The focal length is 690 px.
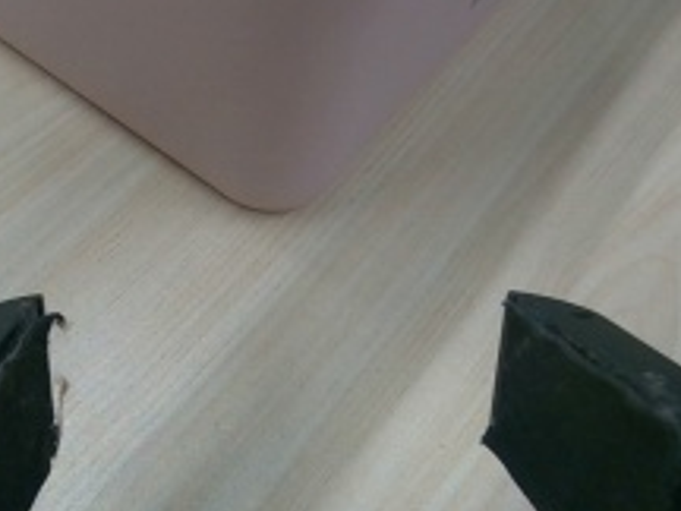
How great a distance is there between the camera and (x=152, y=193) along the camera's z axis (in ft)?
0.617

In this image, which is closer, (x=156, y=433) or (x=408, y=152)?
(x=156, y=433)

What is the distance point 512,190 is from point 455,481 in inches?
3.53

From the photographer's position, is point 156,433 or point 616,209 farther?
point 616,209

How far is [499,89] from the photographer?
0.769 feet

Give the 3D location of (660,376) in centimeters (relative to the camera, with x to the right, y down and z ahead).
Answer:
(3.4, 1.3, 8.0)

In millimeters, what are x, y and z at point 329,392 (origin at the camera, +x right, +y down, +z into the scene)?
(-3, 34, 170)

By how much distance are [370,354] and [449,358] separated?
0.067 feet

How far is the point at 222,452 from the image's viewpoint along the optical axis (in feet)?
0.514

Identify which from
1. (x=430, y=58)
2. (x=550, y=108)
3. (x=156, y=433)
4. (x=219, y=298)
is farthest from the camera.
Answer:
(x=550, y=108)

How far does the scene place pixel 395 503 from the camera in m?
0.160

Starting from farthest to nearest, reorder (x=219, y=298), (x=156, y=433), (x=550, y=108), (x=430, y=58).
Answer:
(x=550, y=108) > (x=430, y=58) > (x=219, y=298) > (x=156, y=433)

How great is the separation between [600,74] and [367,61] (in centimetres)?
12.1

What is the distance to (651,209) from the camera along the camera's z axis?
221 millimetres

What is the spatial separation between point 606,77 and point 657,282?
7.7 centimetres

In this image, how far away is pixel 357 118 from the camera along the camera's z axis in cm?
17.9

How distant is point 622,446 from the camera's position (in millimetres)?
78

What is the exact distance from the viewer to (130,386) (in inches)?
6.27

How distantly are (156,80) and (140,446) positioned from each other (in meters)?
0.089

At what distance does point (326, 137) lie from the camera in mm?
170

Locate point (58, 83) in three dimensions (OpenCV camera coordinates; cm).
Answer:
(-8.6, -5.3, 20.1)

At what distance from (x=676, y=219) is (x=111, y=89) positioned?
0.550 feet

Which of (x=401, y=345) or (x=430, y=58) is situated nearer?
(x=401, y=345)
